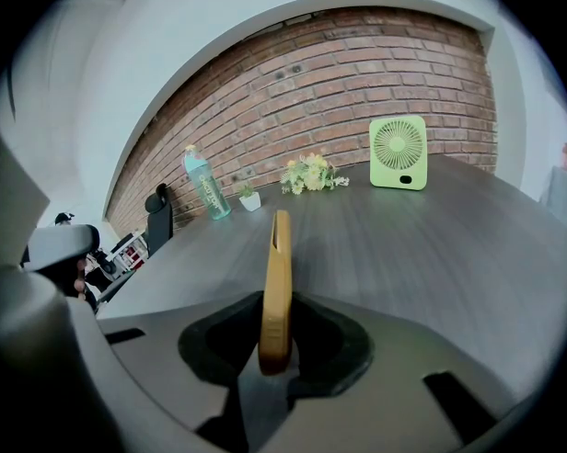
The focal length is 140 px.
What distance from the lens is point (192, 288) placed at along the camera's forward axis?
0.207 m

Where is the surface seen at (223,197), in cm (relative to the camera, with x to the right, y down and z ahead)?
(-22.2, -10.9, 48.1)

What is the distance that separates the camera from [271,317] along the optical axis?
86mm

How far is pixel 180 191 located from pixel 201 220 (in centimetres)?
51.8

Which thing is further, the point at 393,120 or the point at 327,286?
the point at 393,120

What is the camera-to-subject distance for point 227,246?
295 mm

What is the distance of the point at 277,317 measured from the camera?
0.285 ft

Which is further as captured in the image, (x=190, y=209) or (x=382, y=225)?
(x=190, y=209)

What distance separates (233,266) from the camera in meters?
0.228

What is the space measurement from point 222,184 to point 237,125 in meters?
0.333

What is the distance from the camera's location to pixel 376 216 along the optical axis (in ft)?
0.712

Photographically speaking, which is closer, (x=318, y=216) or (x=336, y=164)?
(x=318, y=216)

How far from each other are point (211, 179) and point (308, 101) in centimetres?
48.4

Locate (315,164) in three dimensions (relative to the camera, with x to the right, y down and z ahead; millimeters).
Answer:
(92, -180, 375)

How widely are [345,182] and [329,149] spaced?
0.866ft

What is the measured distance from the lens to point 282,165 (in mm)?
612

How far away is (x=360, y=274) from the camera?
14.4cm

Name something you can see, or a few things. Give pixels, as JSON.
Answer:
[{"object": "calculator", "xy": [274, 289]}]
